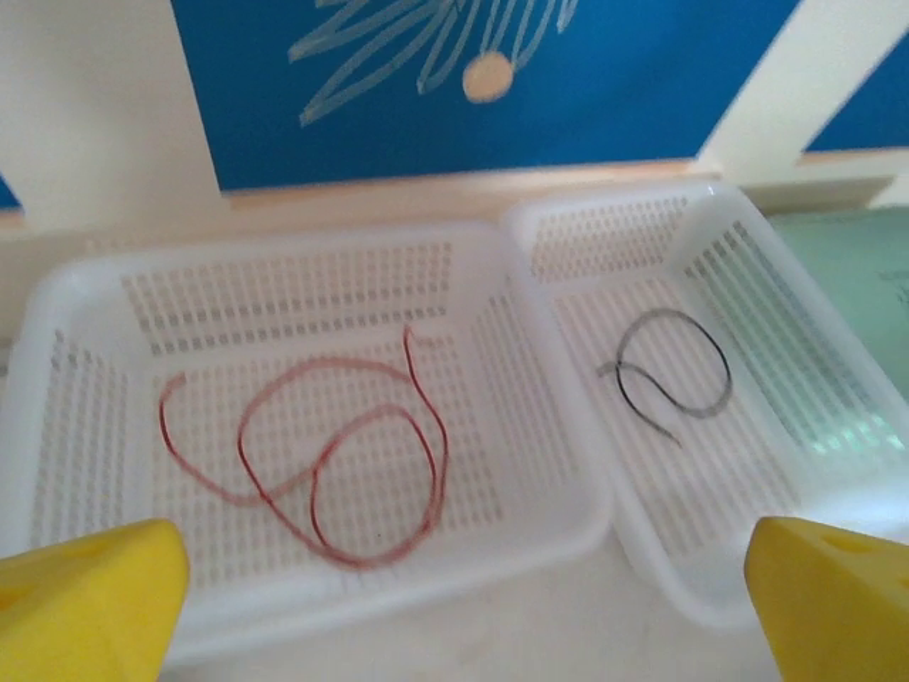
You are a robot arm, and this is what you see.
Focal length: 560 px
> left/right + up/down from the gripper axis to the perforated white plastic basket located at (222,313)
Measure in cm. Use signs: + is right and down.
(-18.9, 10.0)
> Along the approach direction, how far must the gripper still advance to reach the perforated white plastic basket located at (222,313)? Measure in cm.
33.8
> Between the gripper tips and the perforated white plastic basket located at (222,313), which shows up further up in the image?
the perforated white plastic basket located at (222,313)
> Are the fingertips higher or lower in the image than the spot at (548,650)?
higher
